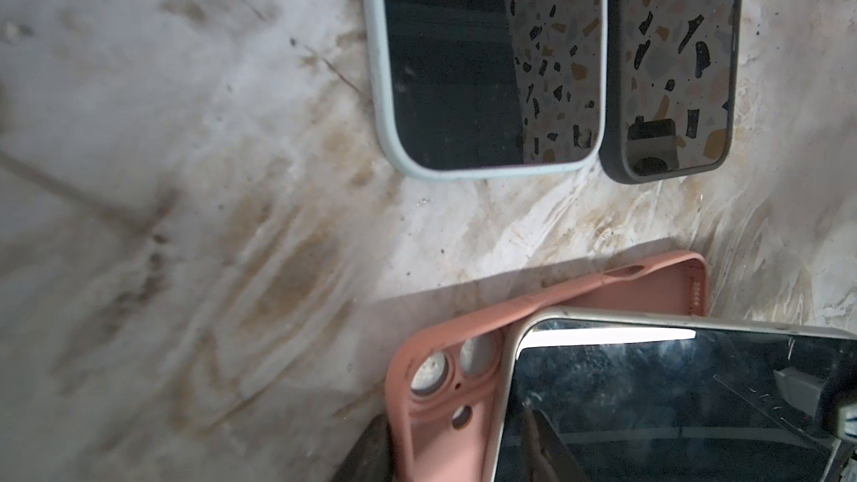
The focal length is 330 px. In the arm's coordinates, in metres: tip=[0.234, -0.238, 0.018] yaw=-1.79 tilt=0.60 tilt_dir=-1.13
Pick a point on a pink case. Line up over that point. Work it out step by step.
Pink case: pixel (426, 471)
Where the gripper would land: (446, 425)
Error right in the image ≈ -0.006 m
Error up in the image ≈ -0.012 m
Image right, in the arm's axes = (cos(yaw), sin(yaw)) = (cos(-1.79), sin(-1.79)) = (-0.217, -0.976)
Image up, in the arm's axes = (-sin(yaw), cos(yaw)) = (0.976, -0.217)
Move = error right × image right + error up × image up = -0.006 × (-0.217, -0.976) + (-0.012) × (0.976, -0.217) = (-0.010, 0.008) m
Target = tip + move = (0.234, -0.238) + (-0.010, 0.008) = (0.224, -0.230) m
Distance to move = √((-0.010)² + 0.008²) = 0.013 m
Already lined up (within 0.02 m)? 0.013 < 0.02, so yes
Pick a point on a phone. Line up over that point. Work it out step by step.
Phone: pixel (684, 405)
Where the gripper would land: (446, 425)
Error right in the image ≈ 0.081 m
Error up in the image ≈ -0.005 m, ignoring height (the point only appears above the landing spot because of the viewpoint)
Image right, in the arm's axes = (cos(yaw), sin(yaw)) = (cos(-1.79), sin(-1.79)) = (-0.217, -0.976)
Image up, in the arm's axes = (-sin(yaw), cos(yaw)) = (0.976, -0.217)
Move = error right × image right + error up × image up = 0.081 × (-0.217, -0.976) + (-0.005) × (0.976, -0.217) = (-0.022, -0.078) m
Target = tip + move = (0.234, -0.238) + (-0.022, -0.078) = (0.212, -0.316) m
Distance to move = √((-0.022)² + (-0.078)²) = 0.081 m
Already lined up (within 0.02 m)? 0.081 ≥ 0.02, so no
